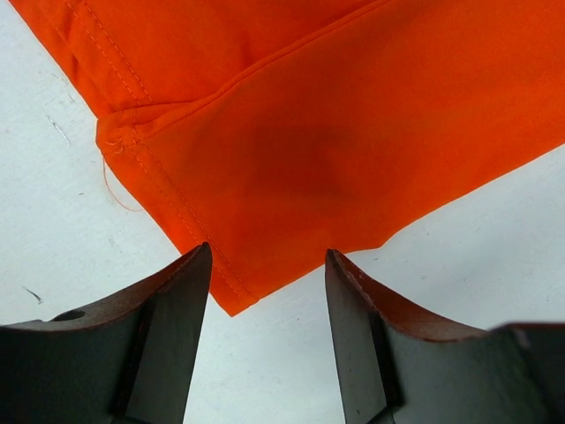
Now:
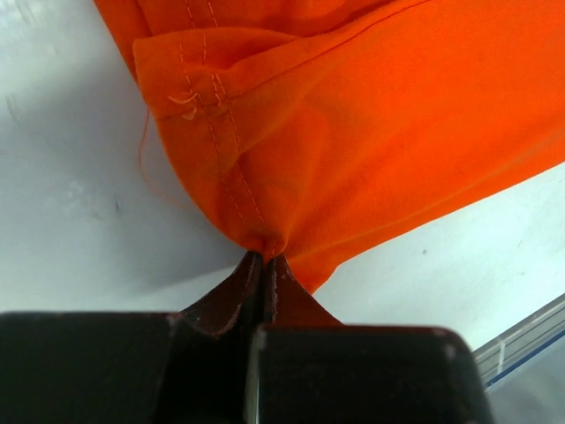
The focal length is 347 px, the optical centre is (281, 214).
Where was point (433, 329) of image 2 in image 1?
on the gripper
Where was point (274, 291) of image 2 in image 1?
on the gripper
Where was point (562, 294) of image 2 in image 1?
out of view
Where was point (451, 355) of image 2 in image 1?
on the gripper
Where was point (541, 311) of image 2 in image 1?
out of view
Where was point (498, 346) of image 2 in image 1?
out of view
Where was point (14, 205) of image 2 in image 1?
[115, 287]
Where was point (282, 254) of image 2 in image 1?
on the gripper
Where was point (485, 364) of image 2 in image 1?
out of view
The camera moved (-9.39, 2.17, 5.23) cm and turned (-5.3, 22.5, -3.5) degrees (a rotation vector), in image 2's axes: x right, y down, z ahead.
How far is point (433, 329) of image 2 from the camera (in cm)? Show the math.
In image 1: it moves with the camera, so can't triangulate
Depth by eye: about 3.3 cm
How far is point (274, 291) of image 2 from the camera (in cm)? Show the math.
In image 1: it moves with the camera, so can't triangulate
Depth by eye: about 9.5 cm
